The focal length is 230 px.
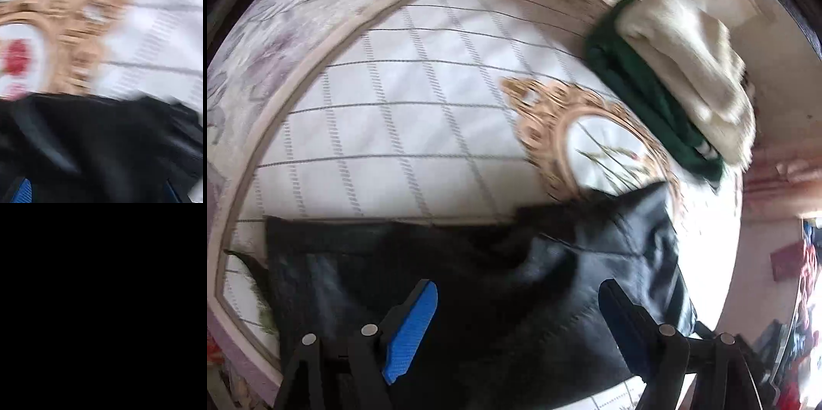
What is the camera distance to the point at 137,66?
253 mm

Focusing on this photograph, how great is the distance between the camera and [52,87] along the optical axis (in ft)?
0.945

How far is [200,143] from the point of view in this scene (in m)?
0.214

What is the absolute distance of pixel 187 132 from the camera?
0.217m

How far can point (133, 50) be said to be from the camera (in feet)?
0.838

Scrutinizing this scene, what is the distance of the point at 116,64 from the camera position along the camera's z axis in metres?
0.261

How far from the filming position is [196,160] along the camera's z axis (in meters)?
0.211
